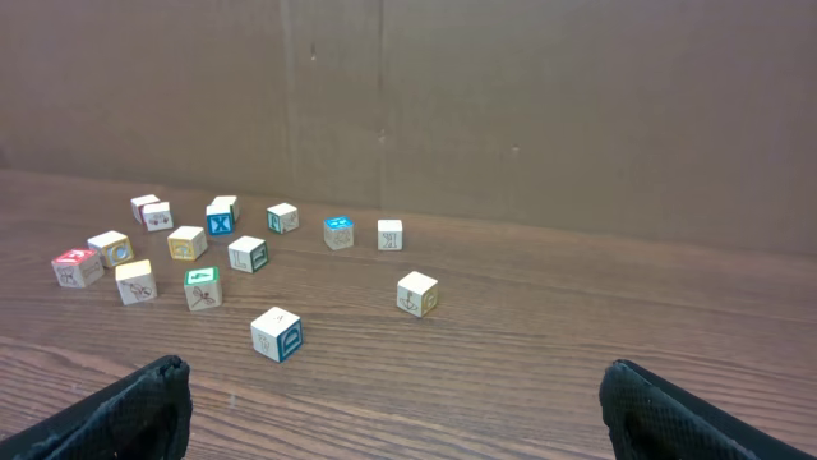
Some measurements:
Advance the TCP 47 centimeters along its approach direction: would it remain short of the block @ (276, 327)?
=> no
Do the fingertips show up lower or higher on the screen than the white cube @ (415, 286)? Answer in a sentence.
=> In the photo, the fingertips appear lower than the white cube @ (415, 286).
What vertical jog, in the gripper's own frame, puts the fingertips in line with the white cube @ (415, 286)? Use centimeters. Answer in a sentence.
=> The gripper's vertical error to the white cube @ (415, 286), expressed in its own frame, is 14.9 centimeters down.
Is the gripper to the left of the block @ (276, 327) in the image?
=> no
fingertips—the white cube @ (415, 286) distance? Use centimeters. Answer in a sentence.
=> The white cube @ (415, 286) is located 31.2 centimeters from the end effector's fingertips.
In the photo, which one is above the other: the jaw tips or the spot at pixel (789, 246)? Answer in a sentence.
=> The spot at pixel (789, 246) appears above the jaw tips in the photo.
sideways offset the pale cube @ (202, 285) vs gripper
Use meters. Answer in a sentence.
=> In the left-right direction, the pale cube @ (202, 285) is displaced from the claw by 0.199 meters to the left.
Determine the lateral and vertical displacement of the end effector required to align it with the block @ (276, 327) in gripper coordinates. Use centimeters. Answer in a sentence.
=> To line the gripper up with the block @ (276, 327) in its own frame, it should move 10.8 centimeters to the left and 14.7 centimeters down.
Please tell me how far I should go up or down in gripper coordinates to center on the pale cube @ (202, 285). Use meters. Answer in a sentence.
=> The TCP, moving up or down in the gripper frame to center on the pale cube @ (202, 285), needs to go 0.146 meters down.
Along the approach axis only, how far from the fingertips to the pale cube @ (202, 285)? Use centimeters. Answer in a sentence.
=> The pale cube @ (202, 285) lies ahead of the gripper tips, along the gripper axis, by 26.9 centimeters.
